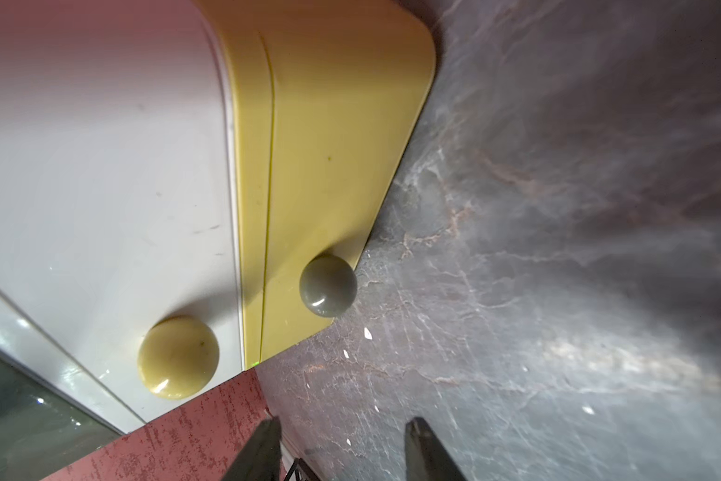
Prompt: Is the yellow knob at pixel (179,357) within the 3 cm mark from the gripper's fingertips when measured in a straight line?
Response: no

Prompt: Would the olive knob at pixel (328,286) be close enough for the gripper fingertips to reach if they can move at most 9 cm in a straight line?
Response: yes

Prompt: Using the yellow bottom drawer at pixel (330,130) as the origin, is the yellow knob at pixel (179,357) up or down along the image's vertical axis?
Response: down

